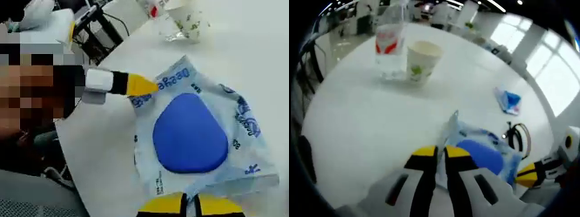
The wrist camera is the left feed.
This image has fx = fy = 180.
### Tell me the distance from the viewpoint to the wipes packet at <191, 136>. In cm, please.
roughly 17.1 centimeters

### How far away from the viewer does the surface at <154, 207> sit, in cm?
roughly 8.8 centimeters

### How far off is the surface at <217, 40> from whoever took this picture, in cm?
roughly 27.6 centimeters

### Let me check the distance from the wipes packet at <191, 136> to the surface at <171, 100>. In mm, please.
roughly 63 millimeters

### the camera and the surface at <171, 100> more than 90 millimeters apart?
yes

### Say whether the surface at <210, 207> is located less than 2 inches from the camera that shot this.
no

